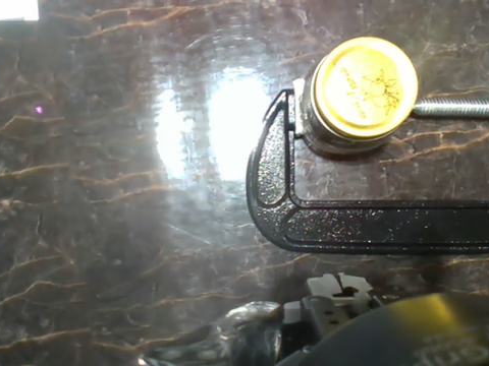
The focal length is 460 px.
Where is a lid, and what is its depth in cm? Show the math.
Position in the image: (366, 76)
Opposite edges: (313, 87), (417, 87)
Span in pixels = 417 - 313 = 104 px
True span ~ 7.1 cm
Distance = focal length * true span / span in pixels = 460 * 7.1 / 104 = 31.4 cm
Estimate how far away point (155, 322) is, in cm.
40.6
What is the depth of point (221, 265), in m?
0.407
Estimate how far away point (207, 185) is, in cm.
40.9
